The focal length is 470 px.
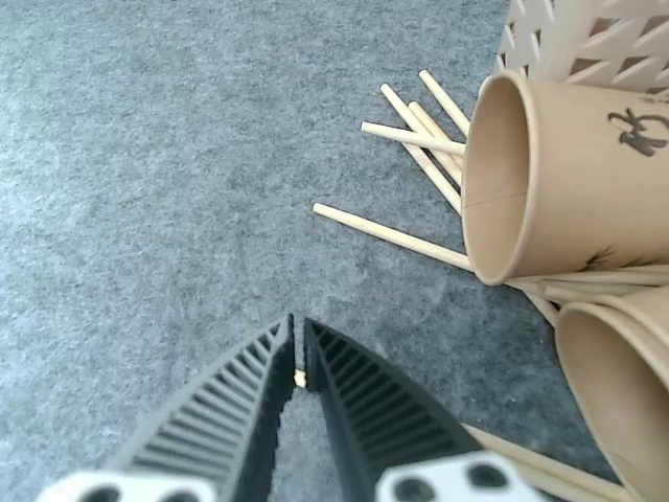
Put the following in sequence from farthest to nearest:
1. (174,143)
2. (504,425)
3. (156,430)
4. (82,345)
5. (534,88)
(174,143), (82,345), (504,425), (534,88), (156,430)

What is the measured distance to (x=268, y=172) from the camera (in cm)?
23.5

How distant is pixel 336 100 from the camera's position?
0.836 ft

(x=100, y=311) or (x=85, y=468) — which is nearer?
(x=85, y=468)

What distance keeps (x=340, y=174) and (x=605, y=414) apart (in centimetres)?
14.8

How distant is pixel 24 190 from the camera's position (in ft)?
0.787

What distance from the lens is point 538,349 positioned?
18.5 cm

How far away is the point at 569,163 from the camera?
0.448 ft

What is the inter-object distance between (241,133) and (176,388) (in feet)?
0.431

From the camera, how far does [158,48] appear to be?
28.4cm

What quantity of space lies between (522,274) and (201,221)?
0.143 meters

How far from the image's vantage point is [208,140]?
24.7 cm

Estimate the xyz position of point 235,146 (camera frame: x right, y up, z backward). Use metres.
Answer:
(-0.050, 0.054, -0.244)

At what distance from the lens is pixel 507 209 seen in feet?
0.648

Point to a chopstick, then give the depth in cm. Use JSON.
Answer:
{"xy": [392, 235], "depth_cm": 21.0}

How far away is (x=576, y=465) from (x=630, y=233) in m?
0.083

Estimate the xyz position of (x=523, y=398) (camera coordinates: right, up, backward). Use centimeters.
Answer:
(7.1, -5.5, -17.7)

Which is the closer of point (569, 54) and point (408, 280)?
point (569, 54)
